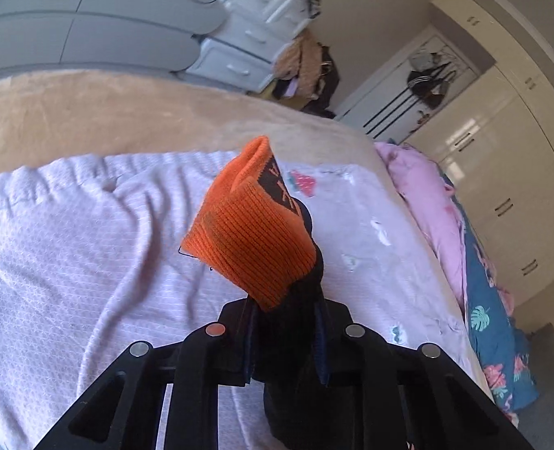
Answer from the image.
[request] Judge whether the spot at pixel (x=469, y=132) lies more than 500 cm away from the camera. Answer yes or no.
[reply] no
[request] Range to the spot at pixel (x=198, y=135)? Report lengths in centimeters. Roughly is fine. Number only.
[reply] 33
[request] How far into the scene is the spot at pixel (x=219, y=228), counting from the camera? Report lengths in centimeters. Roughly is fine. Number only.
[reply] 9
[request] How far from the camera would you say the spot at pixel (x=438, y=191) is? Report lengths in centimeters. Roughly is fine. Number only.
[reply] 105
